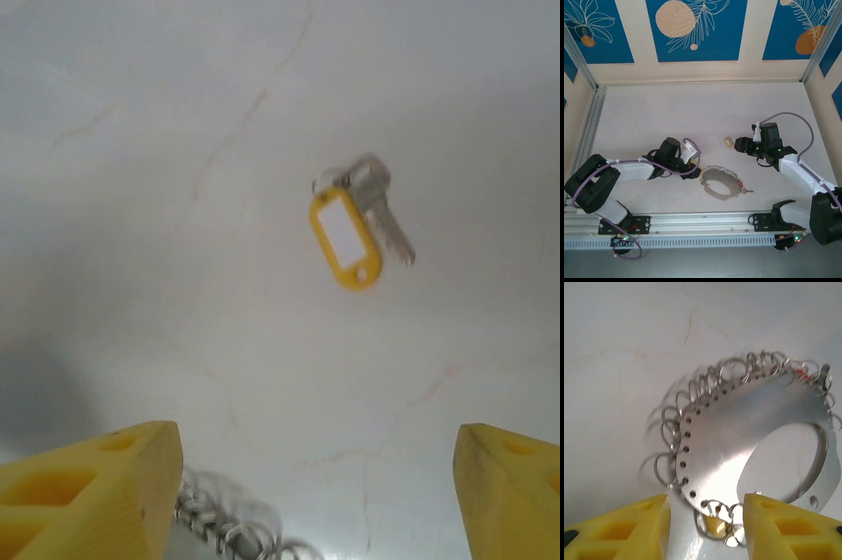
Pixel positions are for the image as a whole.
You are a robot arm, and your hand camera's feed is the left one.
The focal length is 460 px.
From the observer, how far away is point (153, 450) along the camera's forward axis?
8.2cm

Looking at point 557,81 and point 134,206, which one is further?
point 134,206

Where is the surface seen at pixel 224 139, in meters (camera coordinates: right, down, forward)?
(-0.030, -0.076, 0.252)

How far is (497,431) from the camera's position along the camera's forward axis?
0.084m

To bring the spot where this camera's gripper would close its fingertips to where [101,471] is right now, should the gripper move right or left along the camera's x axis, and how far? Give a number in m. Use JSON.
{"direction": "left", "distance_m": 0.035}

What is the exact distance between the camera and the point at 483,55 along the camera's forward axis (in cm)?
17.7

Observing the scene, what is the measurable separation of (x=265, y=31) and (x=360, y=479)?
8.93 inches

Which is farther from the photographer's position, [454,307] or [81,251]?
[81,251]

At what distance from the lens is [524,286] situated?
0.518ft

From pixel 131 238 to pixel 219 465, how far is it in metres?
0.144

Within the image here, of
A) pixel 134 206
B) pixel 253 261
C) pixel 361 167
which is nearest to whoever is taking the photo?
pixel 361 167

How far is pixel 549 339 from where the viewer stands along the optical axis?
15.1 centimetres

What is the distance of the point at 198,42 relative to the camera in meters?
0.274

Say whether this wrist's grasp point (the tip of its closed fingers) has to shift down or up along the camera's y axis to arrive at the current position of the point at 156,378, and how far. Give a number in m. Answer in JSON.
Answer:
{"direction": "down", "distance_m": 0.021}

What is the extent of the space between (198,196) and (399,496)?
7.08 inches

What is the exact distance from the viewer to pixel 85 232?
0.313 m

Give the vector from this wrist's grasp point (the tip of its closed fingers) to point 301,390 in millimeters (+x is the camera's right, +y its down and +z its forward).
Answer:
(2, 15, 111)

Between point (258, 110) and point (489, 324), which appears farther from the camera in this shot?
point (258, 110)

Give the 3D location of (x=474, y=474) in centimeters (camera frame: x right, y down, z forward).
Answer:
(3.6, 3.6, 8.2)

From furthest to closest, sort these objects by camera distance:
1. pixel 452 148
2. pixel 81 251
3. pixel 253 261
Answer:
1. pixel 81 251
2. pixel 253 261
3. pixel 452 148

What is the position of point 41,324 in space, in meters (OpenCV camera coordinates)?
(-0.166, 0.031, 0.329)

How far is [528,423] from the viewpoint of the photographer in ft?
0.498

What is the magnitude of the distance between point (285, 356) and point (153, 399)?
0.296 feet

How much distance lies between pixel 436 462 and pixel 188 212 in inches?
7.01

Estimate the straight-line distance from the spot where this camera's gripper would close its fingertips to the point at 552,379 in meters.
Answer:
0.101

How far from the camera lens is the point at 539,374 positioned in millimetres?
152

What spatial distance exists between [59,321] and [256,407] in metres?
0.173
